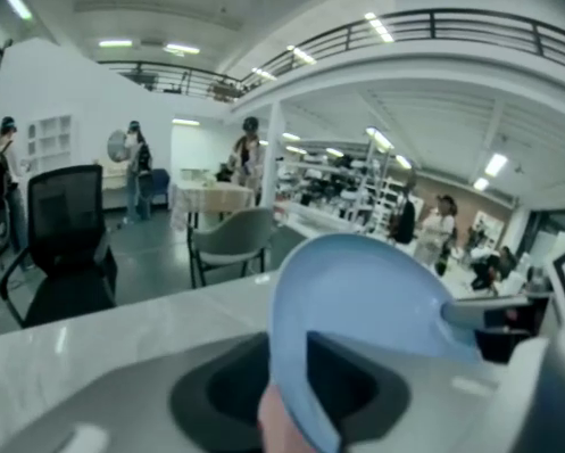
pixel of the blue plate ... <364, 298>
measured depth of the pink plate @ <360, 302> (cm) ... no pink plate visible
